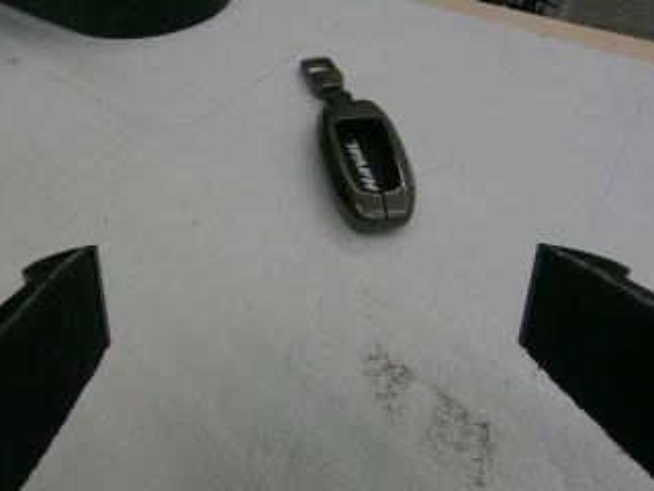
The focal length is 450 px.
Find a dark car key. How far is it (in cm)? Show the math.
Pixel: (360, 144)
Edge pixels: (323, 152), (393, 129)
Size in the image = √((393 − 323)² + (152 − 129)²) = 74 px
Actual size ≈ 3.6 cm
Distance = focal length × actual size / size in the image = 450 × 3.6 / 74 = 21.9 cm
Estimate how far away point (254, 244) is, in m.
0.199
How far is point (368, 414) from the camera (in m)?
0.149
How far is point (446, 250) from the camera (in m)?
0.193
